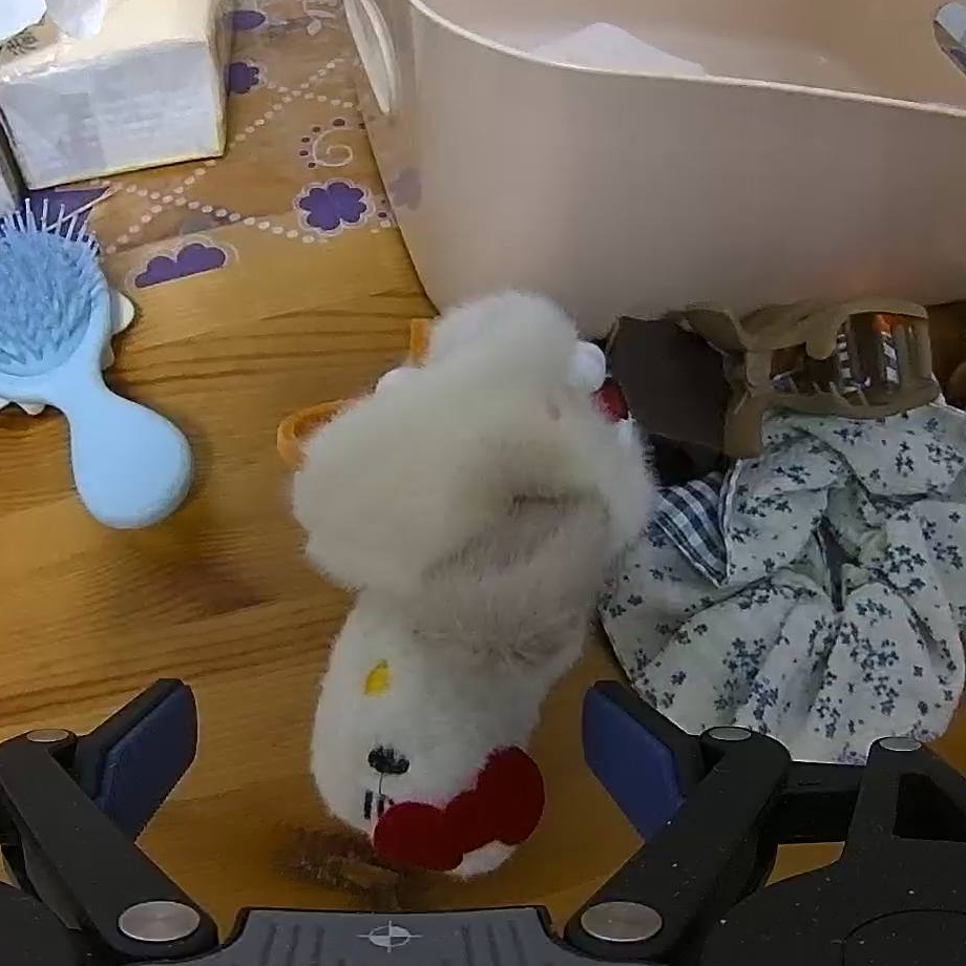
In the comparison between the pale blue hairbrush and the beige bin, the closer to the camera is the beige bin.
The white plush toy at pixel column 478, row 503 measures 6.2 centimetres across.
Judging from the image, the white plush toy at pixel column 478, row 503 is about 11.9 centimetres long.
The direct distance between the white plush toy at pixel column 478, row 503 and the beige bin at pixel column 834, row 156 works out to 12.8 centimetres.
